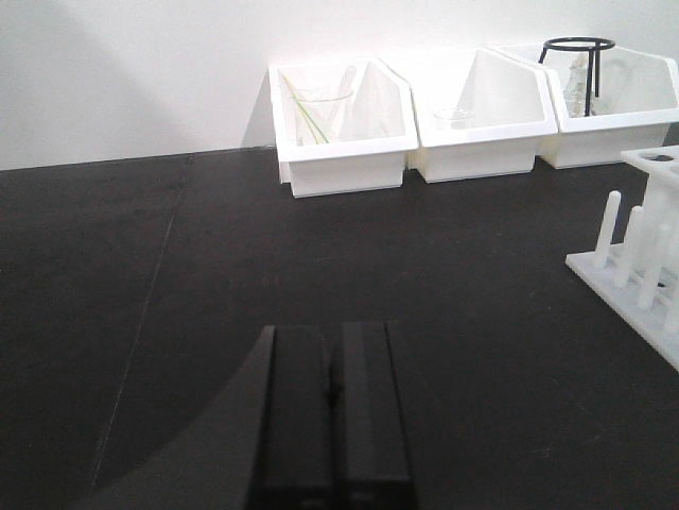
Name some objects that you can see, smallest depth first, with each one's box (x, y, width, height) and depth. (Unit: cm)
- white peg rack: [565, 146, 114, 225]; 39.8 cm
- black metal tripod stand: [539, 37, 76, 80]; 62.4 cm
- white plastic bin: [493, 42, 186, 126]; 66.1 cm
- white plastic bin: [382, 49, 175, 134]; 75.6 cm
- white plastic bin: [269, 60, 149, 137]; 78.0 cm

